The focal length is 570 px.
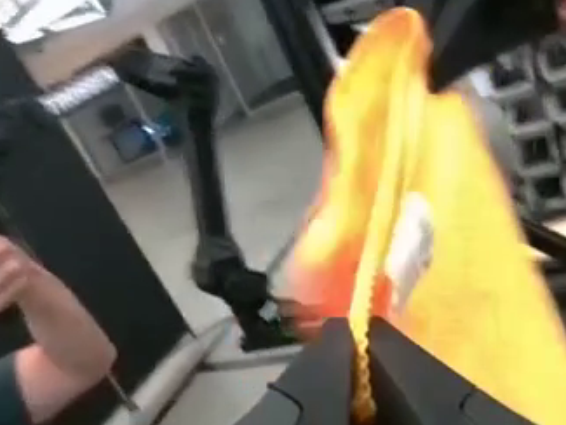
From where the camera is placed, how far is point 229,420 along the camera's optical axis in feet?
6.924

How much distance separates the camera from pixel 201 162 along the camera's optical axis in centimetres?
74.8

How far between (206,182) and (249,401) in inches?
63.33

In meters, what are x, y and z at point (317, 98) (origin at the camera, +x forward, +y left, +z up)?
(0.590, -0.037, 0.117)

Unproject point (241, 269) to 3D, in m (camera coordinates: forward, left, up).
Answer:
(0.765, 0.056, -0.078)

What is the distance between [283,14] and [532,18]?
354 mm

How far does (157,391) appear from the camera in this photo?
260.8 cm

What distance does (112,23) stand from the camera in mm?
4510

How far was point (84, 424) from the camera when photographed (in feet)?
7.959

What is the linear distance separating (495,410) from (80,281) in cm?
264.5

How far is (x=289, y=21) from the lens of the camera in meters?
0.564

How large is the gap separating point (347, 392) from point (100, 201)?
2.773m

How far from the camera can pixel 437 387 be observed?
72mm

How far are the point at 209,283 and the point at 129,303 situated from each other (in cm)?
209.6

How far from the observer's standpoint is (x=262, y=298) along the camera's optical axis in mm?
794

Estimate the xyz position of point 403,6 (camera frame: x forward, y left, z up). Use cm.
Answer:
(24.7, -5.2, 8.9)

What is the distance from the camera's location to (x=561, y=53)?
178.5cm
